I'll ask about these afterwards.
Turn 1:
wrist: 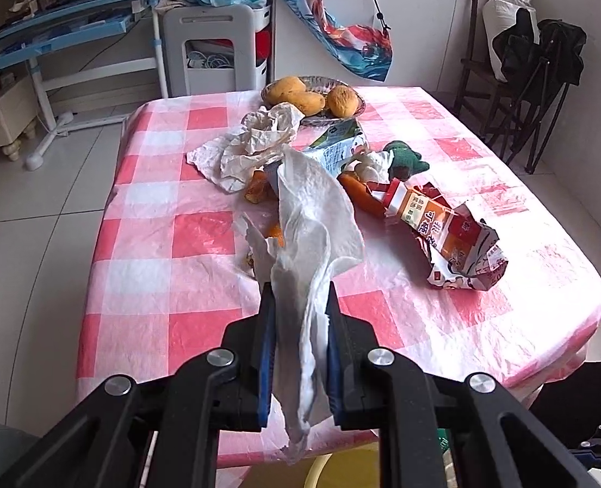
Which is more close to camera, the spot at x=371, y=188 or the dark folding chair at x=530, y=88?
the spot at x=371, y=188
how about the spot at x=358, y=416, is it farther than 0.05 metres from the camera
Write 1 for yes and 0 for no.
1
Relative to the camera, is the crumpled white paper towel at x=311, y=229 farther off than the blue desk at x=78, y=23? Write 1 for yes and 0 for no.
0
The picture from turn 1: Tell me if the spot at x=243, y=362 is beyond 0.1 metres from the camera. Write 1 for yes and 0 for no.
0
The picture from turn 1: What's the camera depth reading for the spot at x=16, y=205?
0.878 metres
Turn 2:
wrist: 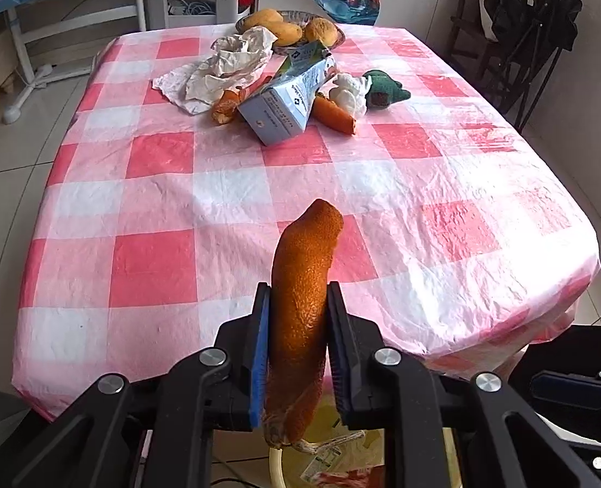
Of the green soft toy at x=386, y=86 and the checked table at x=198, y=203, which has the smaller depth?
the checked table
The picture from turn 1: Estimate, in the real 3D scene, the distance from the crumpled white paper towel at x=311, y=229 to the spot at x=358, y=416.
0.063 metres
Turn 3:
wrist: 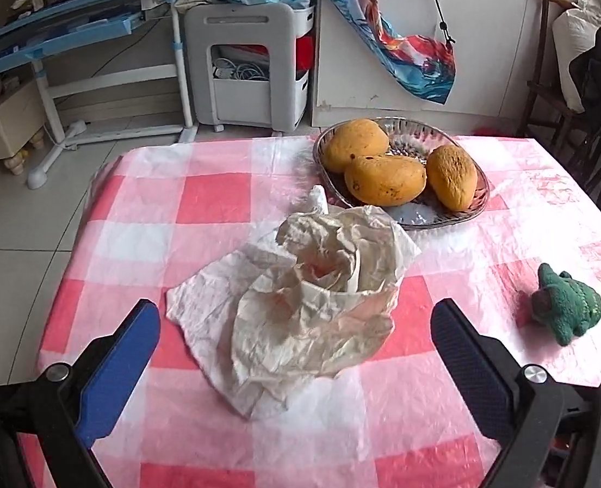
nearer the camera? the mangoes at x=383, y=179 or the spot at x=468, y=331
the spot at x=468, y=331
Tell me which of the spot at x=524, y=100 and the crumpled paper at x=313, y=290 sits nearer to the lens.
the crumpled paper at x=313, y=290
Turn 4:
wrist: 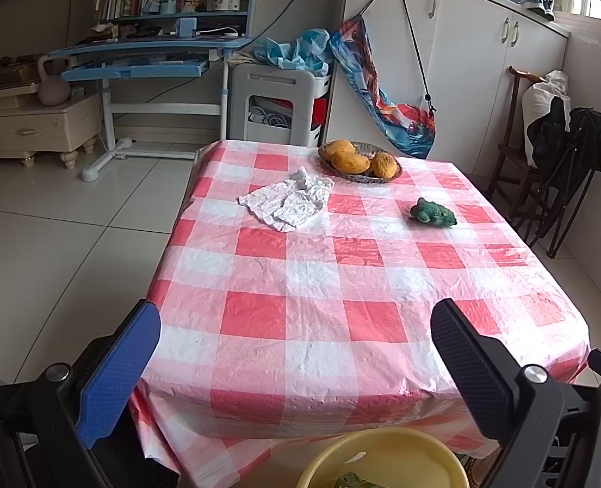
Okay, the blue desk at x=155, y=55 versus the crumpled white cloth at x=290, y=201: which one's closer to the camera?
the crumpled white cloth
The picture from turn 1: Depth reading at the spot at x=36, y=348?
0.583 metres
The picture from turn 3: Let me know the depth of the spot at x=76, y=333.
0.161 metres
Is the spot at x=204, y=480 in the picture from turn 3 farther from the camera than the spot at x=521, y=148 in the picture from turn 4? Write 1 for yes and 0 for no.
0
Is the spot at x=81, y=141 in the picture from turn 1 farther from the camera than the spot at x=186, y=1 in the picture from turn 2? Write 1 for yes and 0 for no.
1
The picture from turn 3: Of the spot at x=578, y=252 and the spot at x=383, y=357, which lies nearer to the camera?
the spot at x=383, y=357
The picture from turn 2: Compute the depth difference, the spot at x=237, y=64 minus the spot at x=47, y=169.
-0.486 metres
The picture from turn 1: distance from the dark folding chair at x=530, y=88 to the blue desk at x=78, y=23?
1.558 metres
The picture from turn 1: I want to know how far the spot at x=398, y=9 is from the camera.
1.064 metres
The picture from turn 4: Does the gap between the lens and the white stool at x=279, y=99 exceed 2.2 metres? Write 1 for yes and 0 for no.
0
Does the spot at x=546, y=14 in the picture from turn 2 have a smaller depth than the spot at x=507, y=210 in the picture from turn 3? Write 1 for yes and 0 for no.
0
